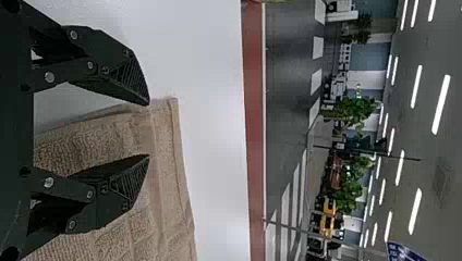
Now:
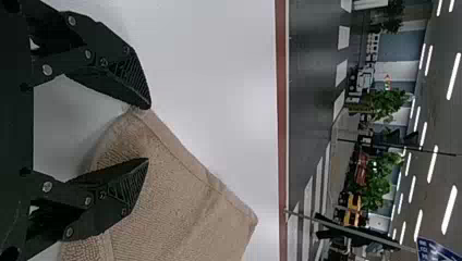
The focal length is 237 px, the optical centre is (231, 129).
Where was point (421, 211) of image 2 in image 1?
[390, 213]
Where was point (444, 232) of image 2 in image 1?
[410, 232]
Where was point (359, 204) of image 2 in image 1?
[334, 208]
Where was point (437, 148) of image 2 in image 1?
[403, 153]
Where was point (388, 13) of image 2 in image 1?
[358, 26]
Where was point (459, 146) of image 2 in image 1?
[422, 151]
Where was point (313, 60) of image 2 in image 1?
[289, 69]
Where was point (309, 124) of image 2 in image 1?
[286, 132]
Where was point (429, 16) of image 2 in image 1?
[394, 30]
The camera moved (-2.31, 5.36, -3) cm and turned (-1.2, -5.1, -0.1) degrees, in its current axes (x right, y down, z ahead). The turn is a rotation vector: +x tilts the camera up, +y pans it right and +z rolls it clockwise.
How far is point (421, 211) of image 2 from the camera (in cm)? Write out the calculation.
Same point in image 1: (390, 213)
Lens distortion: small
Without the rotation = (390, 213) rotated by (1.2, 5.1, 0.1) degrees = (421, 213)
Disparity in y = 213 − 211 = 2 px, too small to triangulate
Estimated depth ≈ 777.9 cm
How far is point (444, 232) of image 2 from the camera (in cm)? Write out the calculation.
Same point in image 1: (410, 232)
Lens distortion: small
Without the rotation = (410, 232) rotated by (1.2, 5.1, 0.1) degrees = (443, 234)
Disparity in y = 234 − 232 = 2 px, too small to triangulate
Estimated depth ≈ 553.8 cm
